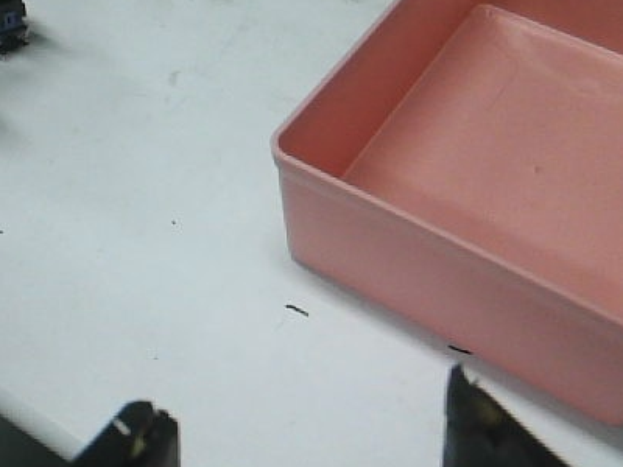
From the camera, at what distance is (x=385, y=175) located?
0.520m

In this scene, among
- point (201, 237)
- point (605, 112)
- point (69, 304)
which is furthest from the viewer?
point (605, 112)

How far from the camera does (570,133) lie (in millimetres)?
553

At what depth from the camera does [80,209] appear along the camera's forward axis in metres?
0.496

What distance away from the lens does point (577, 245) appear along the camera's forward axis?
496 millimetres

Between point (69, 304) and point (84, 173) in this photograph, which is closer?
point (69, 304)

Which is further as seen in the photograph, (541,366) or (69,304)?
(69,304)

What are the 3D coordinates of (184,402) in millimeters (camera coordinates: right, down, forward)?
(-70, 93, 421)

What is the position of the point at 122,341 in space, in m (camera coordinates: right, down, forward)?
(-0.109, 0.063, 0.440)

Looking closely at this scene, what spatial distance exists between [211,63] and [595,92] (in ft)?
0.948

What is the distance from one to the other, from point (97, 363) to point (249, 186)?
0.157 meters

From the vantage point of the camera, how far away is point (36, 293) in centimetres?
45.6

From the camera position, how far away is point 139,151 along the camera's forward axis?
1.733 feet

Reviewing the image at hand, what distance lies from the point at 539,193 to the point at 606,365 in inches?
6.58

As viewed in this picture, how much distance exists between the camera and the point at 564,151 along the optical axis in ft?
1.781

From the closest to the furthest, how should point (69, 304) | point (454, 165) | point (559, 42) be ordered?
point (69, 304) → point (454, 165) → point (559, 42)

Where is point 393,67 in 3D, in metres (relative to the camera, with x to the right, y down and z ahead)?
(0.055, -0.111, 0.516)

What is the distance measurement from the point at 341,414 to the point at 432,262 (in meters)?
0.100

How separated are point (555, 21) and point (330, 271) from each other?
300 millimetres

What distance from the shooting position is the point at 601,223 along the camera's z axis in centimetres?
50.8

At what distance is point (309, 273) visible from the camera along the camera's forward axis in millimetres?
476

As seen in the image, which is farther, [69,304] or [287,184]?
[69,304]

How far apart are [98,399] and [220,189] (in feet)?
0.535
